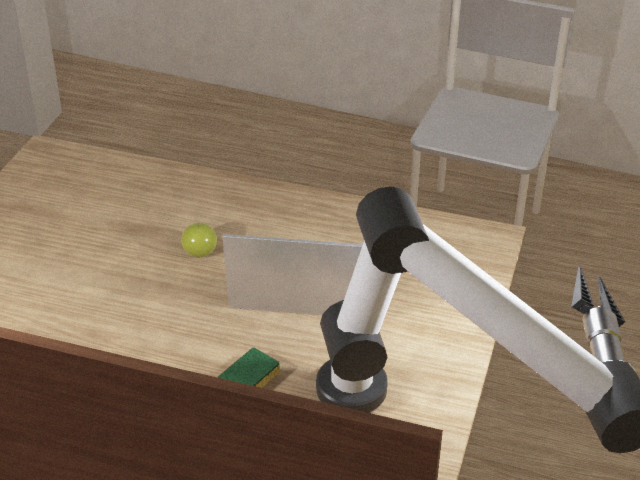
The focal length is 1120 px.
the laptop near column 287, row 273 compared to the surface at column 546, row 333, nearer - the surface at column 546, row 333
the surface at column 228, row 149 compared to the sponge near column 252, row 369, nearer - the sponge near column 252, row 369
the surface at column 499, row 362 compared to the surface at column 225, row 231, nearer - the surface at column 225, row 231
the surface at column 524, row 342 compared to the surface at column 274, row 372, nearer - the surface at column 524, row 342
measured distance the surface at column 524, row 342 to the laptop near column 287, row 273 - 2 ft
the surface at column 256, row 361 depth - 7 ft
